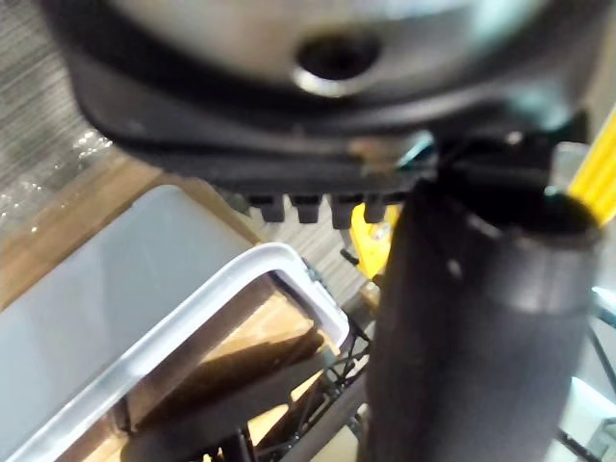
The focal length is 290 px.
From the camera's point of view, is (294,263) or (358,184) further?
(294,263)

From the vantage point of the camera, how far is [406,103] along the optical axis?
42 millimetres

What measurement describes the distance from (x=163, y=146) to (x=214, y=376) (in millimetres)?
376

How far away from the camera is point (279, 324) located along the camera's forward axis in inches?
15.60

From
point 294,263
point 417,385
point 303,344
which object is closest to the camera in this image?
point 417,385

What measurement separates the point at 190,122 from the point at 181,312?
0.31 m

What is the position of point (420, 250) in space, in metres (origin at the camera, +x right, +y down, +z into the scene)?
(0.018, 0.000, 0.051)

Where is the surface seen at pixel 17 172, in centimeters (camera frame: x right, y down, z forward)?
(-60.2, -15.6, 56.4)

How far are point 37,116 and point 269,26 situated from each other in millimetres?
763

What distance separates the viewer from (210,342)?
34.5 centimetres

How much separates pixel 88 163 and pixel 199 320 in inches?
22.14

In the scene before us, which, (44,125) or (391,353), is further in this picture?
(44,125)

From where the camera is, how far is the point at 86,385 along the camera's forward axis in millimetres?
300

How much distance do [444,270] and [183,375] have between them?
0.37m

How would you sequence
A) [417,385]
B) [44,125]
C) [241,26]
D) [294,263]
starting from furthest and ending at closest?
1. [44,125]
2. [294,263]
3. [417,385]
4. [241,26]

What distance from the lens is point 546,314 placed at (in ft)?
0.14

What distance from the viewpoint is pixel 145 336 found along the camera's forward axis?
12.15 inches

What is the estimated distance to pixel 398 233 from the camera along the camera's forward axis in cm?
5.6

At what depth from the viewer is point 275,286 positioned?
36.6cm

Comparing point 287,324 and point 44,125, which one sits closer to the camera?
point 287,324

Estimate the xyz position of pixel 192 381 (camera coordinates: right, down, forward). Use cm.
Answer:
(-15.1, 15.6, 34.5)

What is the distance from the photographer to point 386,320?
0.06m

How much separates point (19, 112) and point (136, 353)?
553 millimetres
